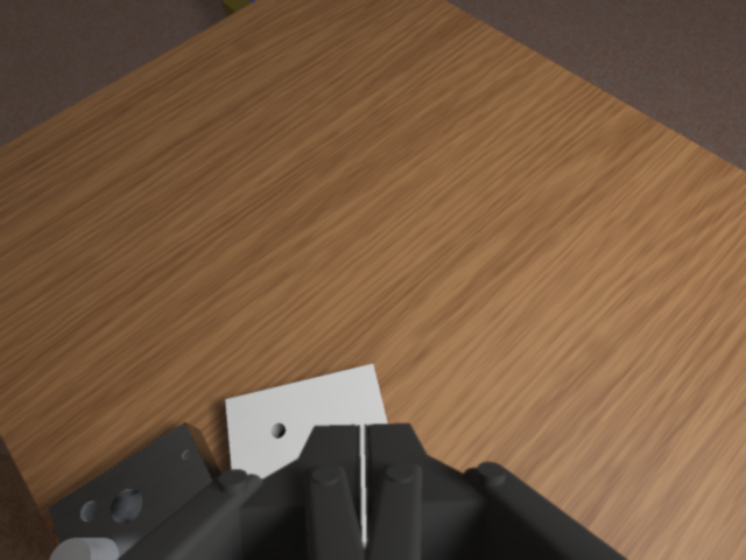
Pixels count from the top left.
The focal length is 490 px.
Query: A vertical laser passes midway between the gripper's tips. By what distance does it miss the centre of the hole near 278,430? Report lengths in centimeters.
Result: approximately 12.5cm
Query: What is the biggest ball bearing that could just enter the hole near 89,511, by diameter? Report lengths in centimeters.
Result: approximately 1.6cm
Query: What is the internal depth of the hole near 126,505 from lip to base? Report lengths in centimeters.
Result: approximately 2.5cm
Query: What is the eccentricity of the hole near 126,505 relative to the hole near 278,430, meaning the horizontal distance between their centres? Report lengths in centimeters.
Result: approximately 13.7cm
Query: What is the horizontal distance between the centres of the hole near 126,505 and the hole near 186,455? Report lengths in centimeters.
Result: approximately 6.0cm
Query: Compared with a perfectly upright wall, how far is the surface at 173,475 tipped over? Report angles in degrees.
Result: approximately 90 degrees
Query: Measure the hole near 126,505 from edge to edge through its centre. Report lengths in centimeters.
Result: approximately 2.7cm
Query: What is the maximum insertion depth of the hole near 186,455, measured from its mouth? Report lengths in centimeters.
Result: approximately 0.4cm
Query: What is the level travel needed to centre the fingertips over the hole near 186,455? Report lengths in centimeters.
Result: approximately 18.6cm
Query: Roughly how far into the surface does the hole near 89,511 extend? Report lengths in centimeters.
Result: approximately 0.6cm
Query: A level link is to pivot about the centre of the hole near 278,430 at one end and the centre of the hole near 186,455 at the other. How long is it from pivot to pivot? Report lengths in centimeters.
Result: approximately 8.1cm
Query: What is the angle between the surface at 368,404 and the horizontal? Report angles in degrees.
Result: approximately 0 degrees
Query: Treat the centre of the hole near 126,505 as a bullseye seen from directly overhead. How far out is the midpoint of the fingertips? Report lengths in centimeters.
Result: approximately 22.4cm
